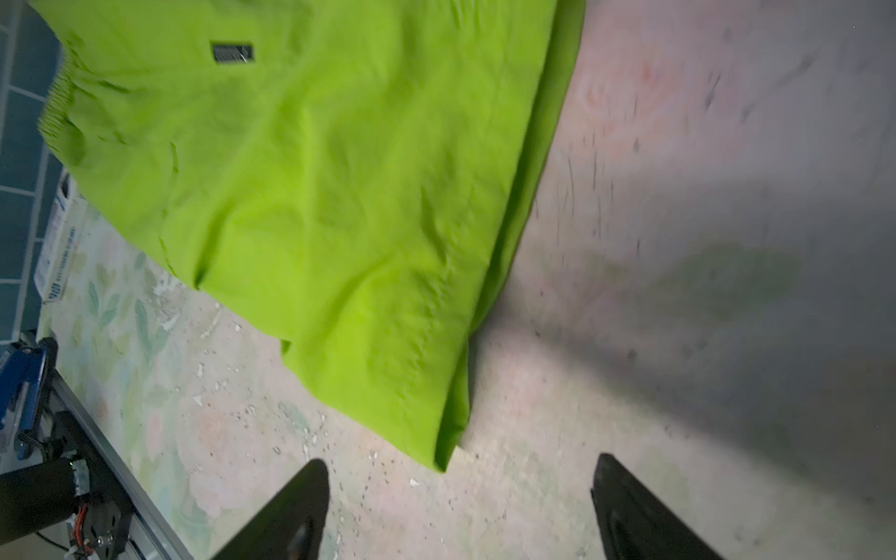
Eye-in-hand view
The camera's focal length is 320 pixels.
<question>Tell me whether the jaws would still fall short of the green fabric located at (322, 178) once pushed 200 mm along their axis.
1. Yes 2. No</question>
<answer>2</answer>
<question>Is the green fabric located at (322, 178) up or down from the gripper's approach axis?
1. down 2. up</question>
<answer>2</answer>
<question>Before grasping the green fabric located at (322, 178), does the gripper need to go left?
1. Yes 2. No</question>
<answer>1</answer>
